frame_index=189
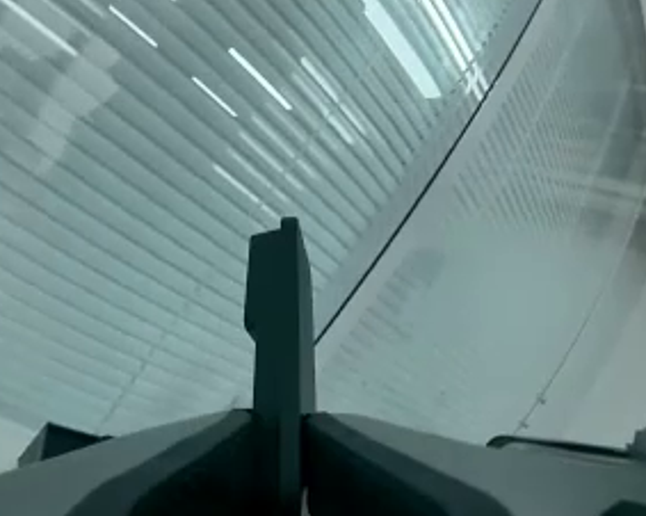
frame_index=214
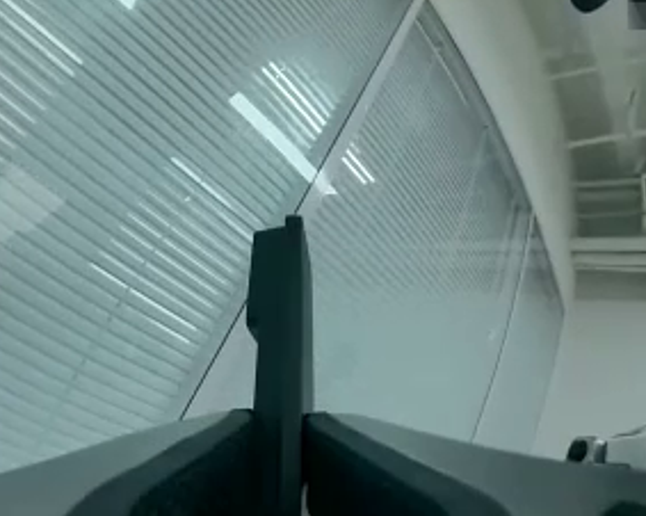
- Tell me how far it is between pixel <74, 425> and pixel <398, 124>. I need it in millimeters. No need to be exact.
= 888
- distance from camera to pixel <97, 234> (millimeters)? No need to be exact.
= 393
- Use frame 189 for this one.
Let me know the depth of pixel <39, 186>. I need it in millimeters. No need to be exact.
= 237
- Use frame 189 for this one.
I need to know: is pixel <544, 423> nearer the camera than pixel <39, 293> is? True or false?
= false
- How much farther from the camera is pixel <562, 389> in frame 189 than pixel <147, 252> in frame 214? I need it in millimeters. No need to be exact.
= 833
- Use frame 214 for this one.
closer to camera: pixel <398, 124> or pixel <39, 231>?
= pixel <39, 231>
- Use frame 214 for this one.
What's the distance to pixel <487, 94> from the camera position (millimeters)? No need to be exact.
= 1129
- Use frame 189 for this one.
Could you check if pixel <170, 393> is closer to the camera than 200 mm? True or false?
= false
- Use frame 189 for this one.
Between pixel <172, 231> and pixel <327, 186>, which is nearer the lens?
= pixel <172, 231>
